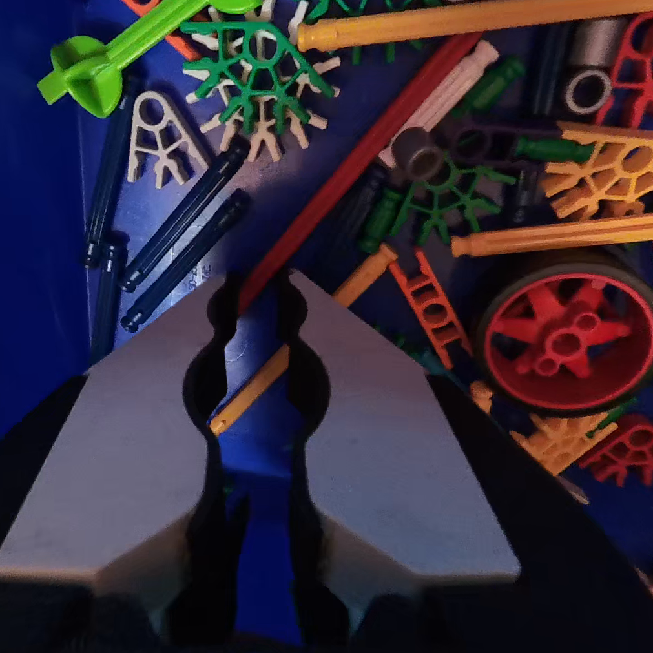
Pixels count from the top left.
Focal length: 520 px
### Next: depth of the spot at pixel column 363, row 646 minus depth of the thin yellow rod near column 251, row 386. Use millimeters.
Looks like -106 millimeters.

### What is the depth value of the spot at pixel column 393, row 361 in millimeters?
I'd say 101 millimeters.

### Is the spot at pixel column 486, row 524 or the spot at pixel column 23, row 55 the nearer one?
The spot at pixel column 486, row 524 is nearer the lens.

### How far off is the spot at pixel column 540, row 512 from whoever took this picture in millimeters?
That's 75 millimeters.

